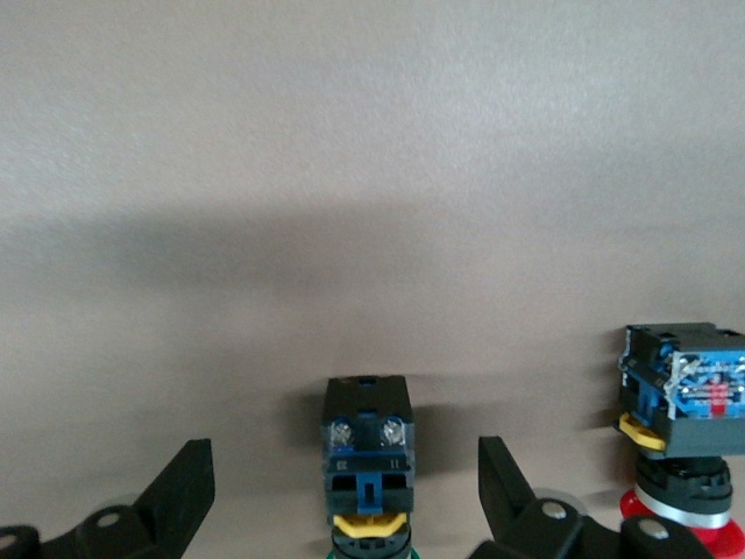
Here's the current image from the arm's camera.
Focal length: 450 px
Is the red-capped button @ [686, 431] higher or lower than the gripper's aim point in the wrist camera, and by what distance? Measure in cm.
1.3 cm up.

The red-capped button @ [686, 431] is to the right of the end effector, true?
Yes.

